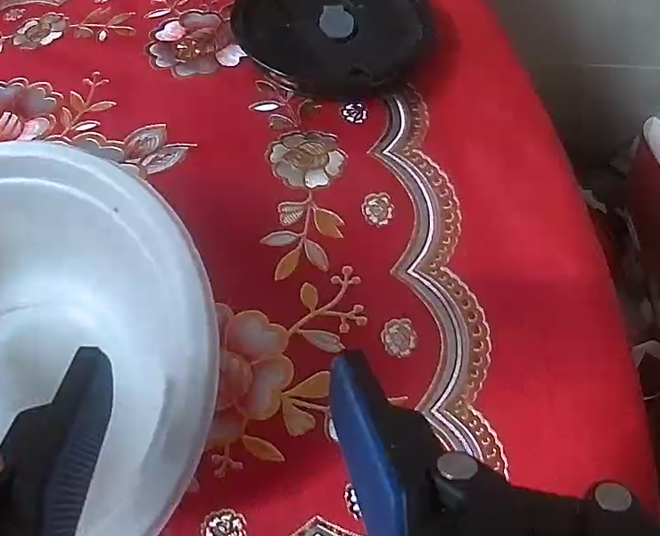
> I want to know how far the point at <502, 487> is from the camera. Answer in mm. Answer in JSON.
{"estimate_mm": 81}
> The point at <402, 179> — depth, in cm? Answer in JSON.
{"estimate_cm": 19.1}
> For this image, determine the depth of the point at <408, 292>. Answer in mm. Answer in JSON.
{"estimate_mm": 173}
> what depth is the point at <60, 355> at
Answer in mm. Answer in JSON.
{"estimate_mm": 153}
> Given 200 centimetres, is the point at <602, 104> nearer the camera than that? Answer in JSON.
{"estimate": true}
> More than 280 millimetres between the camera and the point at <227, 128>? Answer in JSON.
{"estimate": false}
